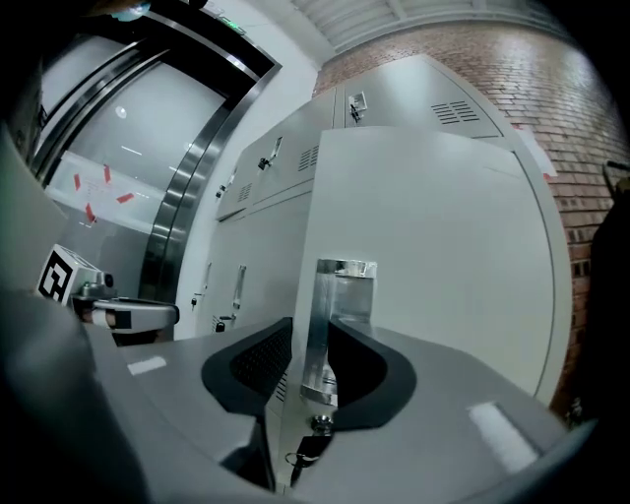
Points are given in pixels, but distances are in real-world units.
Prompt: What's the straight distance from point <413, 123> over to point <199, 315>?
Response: 0.861 meters

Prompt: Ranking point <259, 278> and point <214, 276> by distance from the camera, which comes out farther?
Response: point <214, 276>

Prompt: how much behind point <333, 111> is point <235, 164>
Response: 0.339 meters

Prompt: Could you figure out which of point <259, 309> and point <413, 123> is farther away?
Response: point <259, 309>

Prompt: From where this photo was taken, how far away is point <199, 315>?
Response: 0.492 meters

